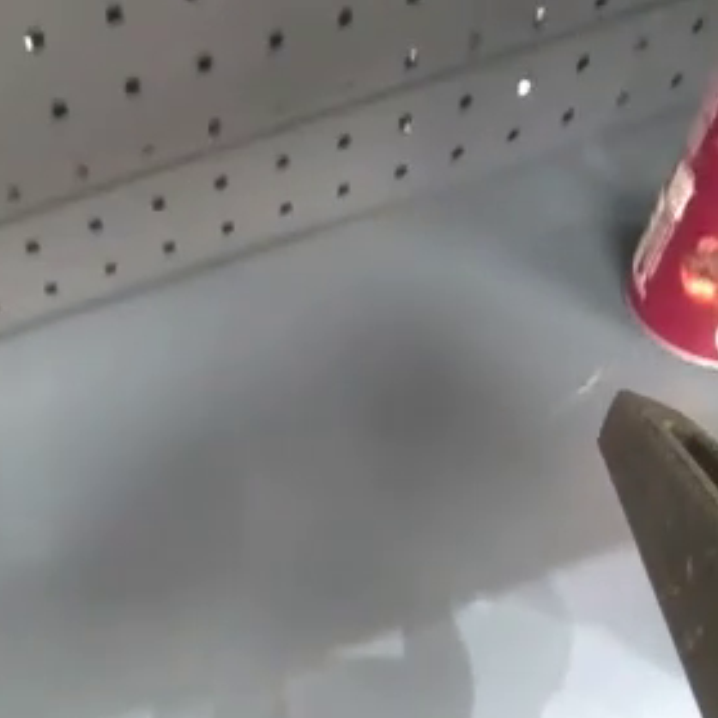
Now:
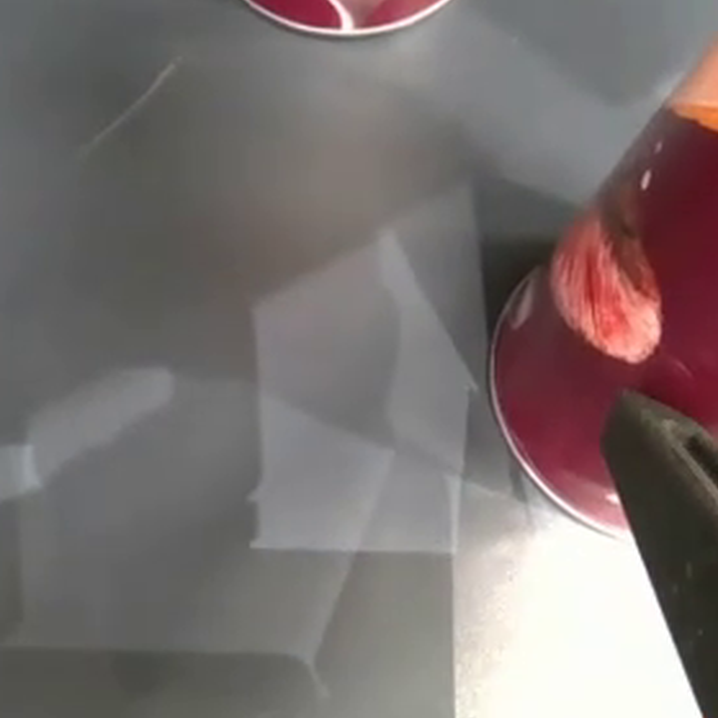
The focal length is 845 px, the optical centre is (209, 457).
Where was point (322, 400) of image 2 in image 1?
hidden
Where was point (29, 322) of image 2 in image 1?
[504, 524]
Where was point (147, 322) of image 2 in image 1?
[586, 536]
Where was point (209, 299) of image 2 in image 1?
[630, 528]
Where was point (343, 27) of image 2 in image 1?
out of view
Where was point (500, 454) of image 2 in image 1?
out of view
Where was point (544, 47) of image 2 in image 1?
out of view
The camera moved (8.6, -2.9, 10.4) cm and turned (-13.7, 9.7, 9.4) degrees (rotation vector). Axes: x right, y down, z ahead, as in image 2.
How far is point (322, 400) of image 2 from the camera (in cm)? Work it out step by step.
Same point in image 1: hidden, so can't triangulate
Depth ≈ 17.8 cm
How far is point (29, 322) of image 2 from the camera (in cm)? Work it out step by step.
Same point in image 1: (504, 524)
Lens distortion: small
Without the rotation = (504, 524) rotated by (13.7, -9.7, -9.4) degrees = (345, 286)
Parallax in x = 345 - 29 = 316 px
Pixels from centre = 345 - 209 = 136 px
Depth = (focal length * move right - pixels from centre * move ahead) / parallax = (845 * 8.6 - 136 * 10.4) / 316 = (7267 - 1414.4) / 316 = 5852.6 / 316 = 18.5 cm
